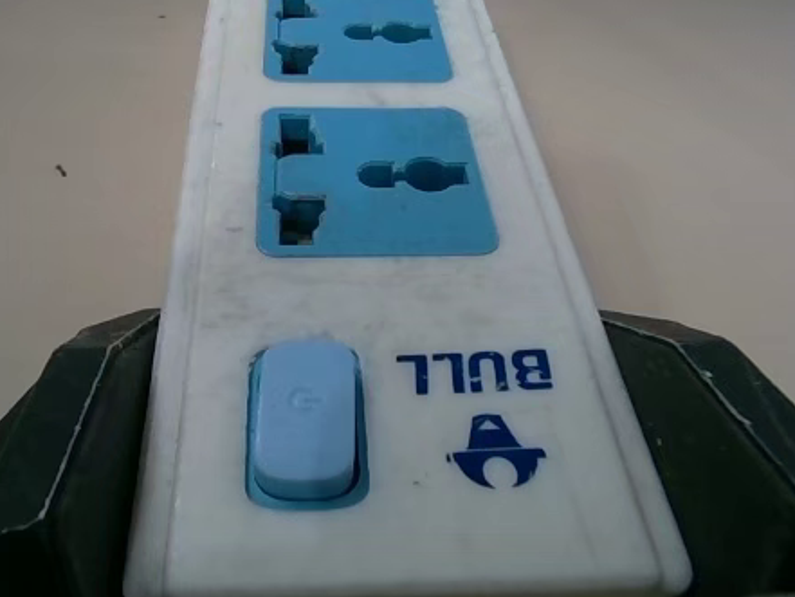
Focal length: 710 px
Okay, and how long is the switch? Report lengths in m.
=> 0.016 metres
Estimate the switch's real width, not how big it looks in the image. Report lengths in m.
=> 0.011 metres
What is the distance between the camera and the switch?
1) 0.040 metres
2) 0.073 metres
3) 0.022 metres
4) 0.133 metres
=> 2
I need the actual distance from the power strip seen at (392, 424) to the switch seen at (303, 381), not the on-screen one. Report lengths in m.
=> 0.010 metres
